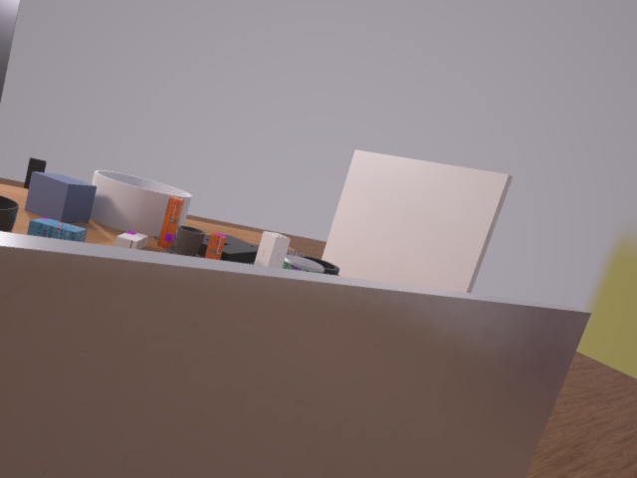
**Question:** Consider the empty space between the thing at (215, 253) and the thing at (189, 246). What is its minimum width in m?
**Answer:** 0.016 m

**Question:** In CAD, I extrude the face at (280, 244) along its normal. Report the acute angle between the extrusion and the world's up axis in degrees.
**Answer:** 89 deg

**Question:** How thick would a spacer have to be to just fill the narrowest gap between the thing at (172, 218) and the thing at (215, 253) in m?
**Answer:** 0.082 m

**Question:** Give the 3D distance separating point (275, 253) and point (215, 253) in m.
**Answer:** 0.099 m

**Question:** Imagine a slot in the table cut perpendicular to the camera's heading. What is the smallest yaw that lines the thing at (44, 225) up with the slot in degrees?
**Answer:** 5 deg

